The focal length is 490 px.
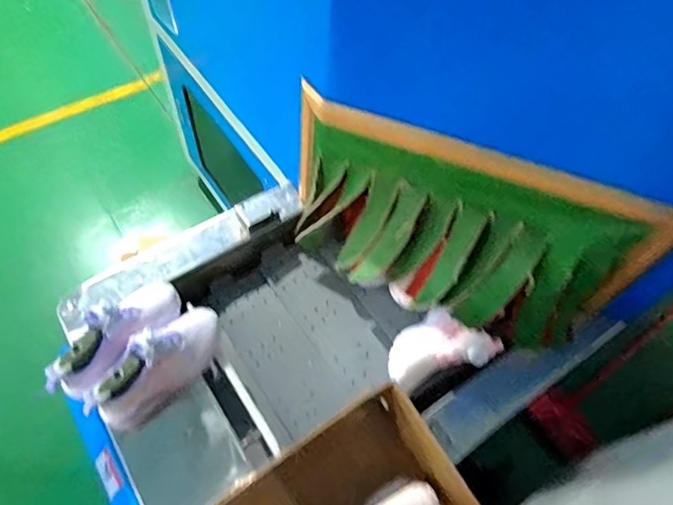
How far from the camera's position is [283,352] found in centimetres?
90.8

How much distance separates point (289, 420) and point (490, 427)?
332mm

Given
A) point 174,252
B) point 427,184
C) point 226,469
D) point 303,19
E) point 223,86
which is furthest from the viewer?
point 223,86

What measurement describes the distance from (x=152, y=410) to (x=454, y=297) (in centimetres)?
51.9

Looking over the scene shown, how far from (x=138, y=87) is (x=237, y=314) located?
1.67 meters

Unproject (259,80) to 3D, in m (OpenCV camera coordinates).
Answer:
(-0.291, -0.652, 1.839)

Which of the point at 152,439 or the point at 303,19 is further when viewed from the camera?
the point at 303,19

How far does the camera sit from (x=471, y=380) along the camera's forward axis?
813 millimetres

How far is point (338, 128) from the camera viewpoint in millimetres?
797

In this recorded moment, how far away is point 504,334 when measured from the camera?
2.713 ft

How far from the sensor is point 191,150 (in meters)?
1.69

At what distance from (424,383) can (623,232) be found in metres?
0.38

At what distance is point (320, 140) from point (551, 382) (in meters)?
0.56

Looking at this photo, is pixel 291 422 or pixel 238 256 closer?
pixel 291 422

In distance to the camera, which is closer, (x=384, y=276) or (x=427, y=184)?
(x=427, y=184)

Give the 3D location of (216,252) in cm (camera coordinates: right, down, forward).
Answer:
(-22.9, 0.1, 91.9)

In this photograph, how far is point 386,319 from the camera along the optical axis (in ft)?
2.95

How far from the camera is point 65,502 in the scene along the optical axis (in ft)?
5.01

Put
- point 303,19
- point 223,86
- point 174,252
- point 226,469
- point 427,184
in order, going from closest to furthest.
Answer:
point 226,469
point 427,184
point 174,252
point 303,19
point 223,86

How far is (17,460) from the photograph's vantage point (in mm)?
1486

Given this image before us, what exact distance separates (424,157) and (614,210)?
11.27 inches

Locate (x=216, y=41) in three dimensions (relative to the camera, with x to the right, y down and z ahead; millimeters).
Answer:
(-410, -719, 1645)

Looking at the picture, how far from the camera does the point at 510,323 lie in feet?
2.70
